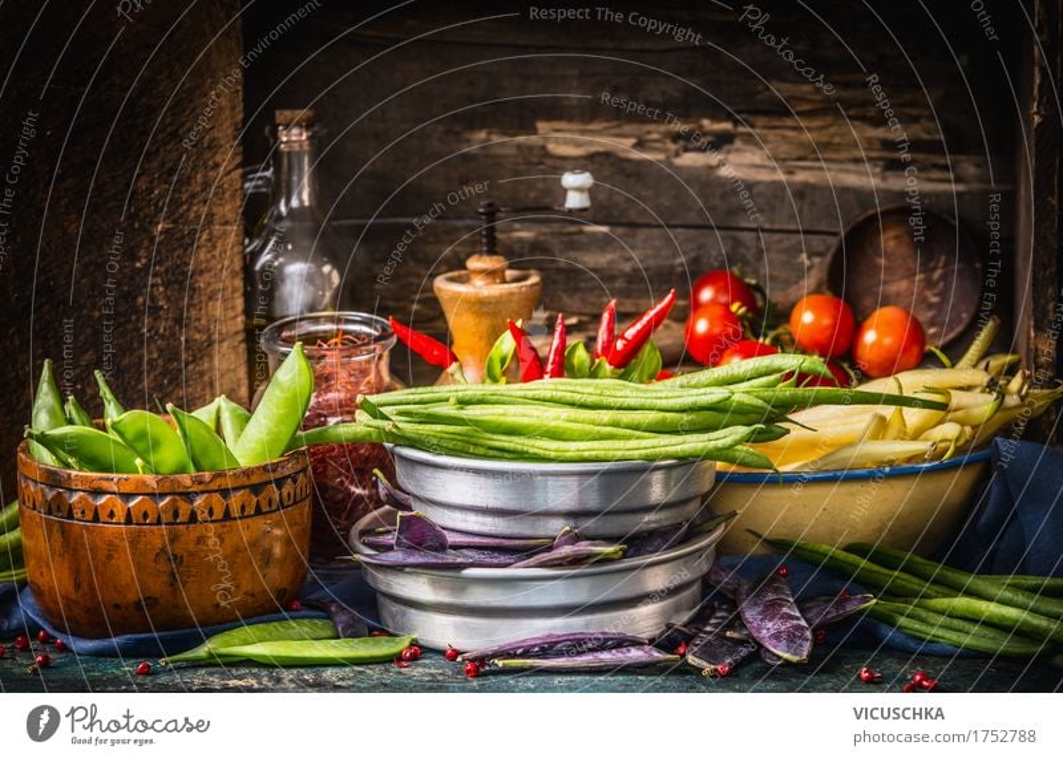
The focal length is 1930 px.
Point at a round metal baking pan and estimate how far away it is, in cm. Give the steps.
Pixel: (538, 596)
Edges: (379, 602), (700, 588)
Size in pixels = √((700 − 379)² + (602 − 588)²) = 321 px
Real size ≈ 15.4 cm
Depth = focal length × real size / size in pixels = 1930 × 15.4 / 321 = 92.6 cm
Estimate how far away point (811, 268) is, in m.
1.460
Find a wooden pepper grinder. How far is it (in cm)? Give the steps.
Pixel: (496, 283)
Edges: (453, 349), (568, 171)
Size in pixels = √((568 − 453)² + (349 − 171)²) = 212 px
Real size ≈ 13.1 cm
Depth = focal length × real size / size in pixels = 1930 × 13.1 / 212 = 119.3 cm
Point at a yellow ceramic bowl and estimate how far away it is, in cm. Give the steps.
Pixel: (853, 503)
Edges: (712, 509), (978, 493)
Size in pixels = √((978 − 712)² + (509 − 493)²) = 266 px
Real size ≈ 14.0 cm
Depth = focal length × real size / size in pixels = 1930 × 14.0 / 266 = 101.6 cm
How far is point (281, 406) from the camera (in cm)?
94.8
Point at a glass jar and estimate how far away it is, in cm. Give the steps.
Pixel: (336, 402)
Edges: (334, 312), (344, 554)
Size in pixels = √((344 − 334)² + (554 − 312)²) = 242 px
Real size ≈ 13.1 cm
Depth = focal length × real size / size in pixels = 1930 × 13.1 / 242 = 104.5 cm
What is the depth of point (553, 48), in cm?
141.4
